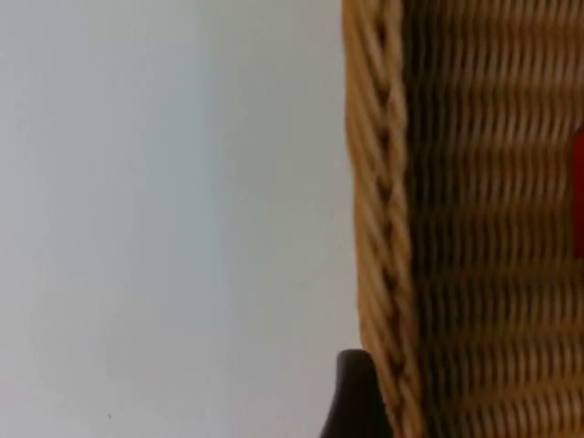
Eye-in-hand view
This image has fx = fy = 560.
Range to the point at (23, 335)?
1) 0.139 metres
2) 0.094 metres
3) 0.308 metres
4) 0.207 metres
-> 4) 0.207 metres
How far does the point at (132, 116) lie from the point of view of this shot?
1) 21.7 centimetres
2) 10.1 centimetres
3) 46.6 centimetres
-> 1) 21.7 centimetres
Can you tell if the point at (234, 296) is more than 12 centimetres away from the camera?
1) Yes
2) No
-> 1) Yes
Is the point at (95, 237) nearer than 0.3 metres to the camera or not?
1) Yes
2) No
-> 1) Yes
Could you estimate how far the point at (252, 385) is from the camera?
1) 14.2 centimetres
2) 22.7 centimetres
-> 2) 22.7 centimetres
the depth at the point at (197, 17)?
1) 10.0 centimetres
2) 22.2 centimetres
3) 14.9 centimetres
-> 2) 22.2 centimetres
